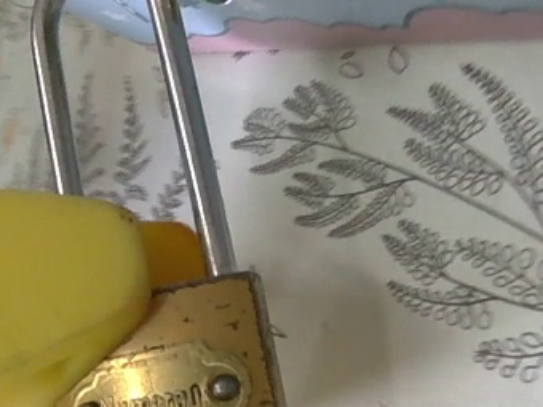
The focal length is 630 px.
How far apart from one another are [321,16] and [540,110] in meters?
0.04

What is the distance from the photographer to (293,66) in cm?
13.3

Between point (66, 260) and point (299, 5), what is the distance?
0.208 feet

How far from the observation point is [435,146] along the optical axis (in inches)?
4.05

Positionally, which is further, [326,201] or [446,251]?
[326,201]

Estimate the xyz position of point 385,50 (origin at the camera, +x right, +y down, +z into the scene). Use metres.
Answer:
(0.019, -0.026, 0.115)

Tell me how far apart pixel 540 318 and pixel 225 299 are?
0.136 ft

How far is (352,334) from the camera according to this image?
0.10 meters

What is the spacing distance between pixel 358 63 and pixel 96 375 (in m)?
0.07

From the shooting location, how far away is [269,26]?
12.5 cm

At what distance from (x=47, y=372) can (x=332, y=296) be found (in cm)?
5.5

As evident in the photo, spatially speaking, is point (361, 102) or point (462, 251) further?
point (361, 102)

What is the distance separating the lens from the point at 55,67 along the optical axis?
9.4 cm

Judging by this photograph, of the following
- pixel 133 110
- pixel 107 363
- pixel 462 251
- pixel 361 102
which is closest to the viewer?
pixel 107 363

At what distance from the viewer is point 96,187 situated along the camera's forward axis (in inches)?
7.35

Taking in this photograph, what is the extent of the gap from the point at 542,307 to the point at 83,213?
6.0 centimetres

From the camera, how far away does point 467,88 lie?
0.10m

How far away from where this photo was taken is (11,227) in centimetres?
7.1

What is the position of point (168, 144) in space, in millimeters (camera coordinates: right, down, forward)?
(-27, -15, 161)

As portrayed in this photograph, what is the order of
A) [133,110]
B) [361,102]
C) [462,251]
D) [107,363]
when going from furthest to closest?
1. [133,110]
2. [361,102]
3. [462,251]
4. [107,363]

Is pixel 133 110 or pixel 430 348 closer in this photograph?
pixel 430 348

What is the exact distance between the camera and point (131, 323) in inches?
2.84

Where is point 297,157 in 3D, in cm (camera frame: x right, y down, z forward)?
(0.5, -0.9, 12.5)
